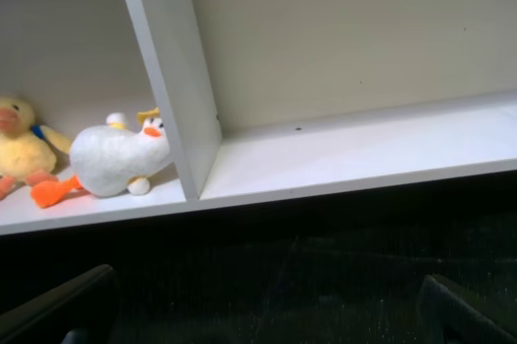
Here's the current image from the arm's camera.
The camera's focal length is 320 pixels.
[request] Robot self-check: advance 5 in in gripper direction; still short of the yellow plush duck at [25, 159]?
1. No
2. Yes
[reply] 2
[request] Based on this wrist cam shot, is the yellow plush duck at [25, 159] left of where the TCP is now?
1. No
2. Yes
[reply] 2
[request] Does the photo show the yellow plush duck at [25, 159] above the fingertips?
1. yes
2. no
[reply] 1
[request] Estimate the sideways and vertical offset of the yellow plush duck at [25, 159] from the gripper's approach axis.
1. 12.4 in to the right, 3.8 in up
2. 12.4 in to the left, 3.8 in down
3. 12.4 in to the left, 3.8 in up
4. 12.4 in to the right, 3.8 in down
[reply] 2
